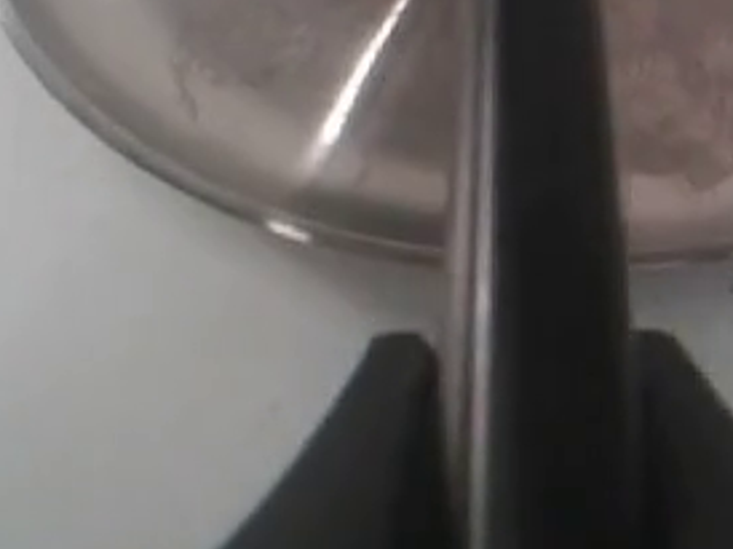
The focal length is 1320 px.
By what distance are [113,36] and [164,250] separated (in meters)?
0.047

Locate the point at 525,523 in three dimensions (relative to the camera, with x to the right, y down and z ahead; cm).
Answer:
(1.0, 1.6, 8.9)

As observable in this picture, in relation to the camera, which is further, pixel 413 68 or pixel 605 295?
pixel 413 68

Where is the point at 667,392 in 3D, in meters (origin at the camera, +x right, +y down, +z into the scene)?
(0.022, 0.009, 0.096)

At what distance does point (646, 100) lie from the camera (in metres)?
0.248

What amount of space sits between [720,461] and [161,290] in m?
0.181

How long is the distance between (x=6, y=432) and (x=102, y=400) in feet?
0.058

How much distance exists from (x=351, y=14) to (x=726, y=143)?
0.080 metres

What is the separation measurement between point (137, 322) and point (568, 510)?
17.5cm

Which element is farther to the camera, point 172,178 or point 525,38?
point 172,178

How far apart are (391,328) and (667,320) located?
0.049 metres

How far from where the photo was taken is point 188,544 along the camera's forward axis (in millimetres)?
229

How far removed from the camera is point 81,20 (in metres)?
0.273

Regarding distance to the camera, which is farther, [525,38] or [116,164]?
[116,164]

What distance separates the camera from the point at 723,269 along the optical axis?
23.1cm

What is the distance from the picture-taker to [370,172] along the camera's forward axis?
0.245 meters

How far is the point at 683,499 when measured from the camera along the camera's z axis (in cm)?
8.3

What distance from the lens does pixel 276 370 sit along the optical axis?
0.793 ft

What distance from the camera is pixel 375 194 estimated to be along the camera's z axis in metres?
0.242

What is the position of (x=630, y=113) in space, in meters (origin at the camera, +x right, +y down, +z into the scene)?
(0.050, -0.030, 0.247)

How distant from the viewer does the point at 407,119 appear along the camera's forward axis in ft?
0.820
